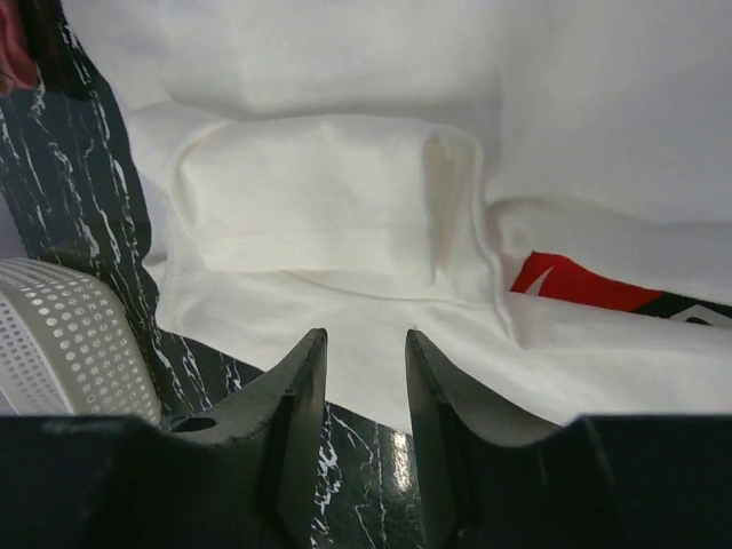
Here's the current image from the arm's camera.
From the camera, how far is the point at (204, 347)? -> Approximately 38.2 centimetres.
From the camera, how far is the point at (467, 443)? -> Approximately 6.2 centimetres.
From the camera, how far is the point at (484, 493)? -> Approximately 5.4 centimetres.
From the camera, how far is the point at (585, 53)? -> Approximately 13.2 centimetres.
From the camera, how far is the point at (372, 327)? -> Approximately 22.2 centimetres.
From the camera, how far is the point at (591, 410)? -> Approximately 17.2 centimetres.
